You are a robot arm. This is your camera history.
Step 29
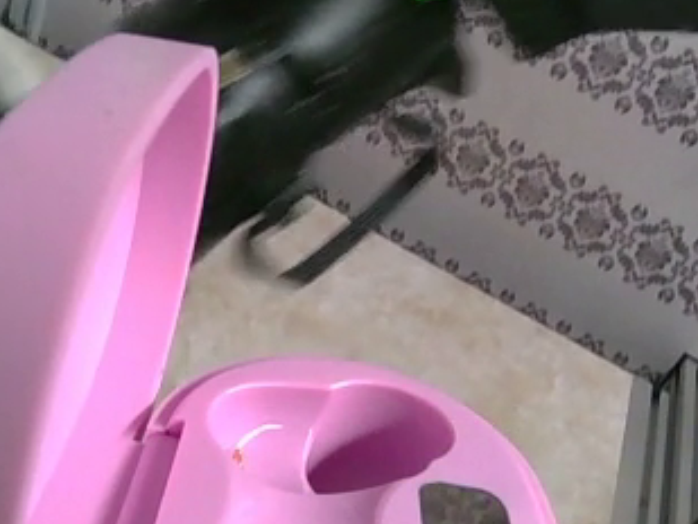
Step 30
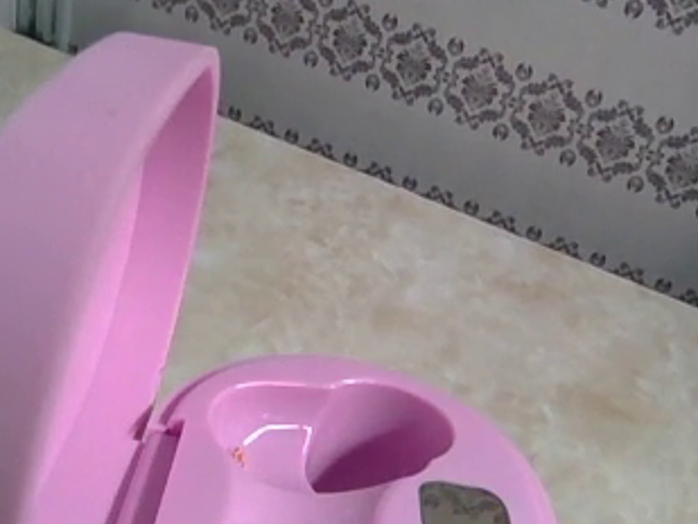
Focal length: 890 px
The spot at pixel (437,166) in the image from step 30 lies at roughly 79.4 centimeters from the camera.
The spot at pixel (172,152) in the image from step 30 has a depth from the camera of 8.6 centimeters.
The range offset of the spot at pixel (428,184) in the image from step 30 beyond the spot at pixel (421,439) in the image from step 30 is 71.2 centimeters.
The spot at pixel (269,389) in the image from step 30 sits 9.3 centimeters from the camera.
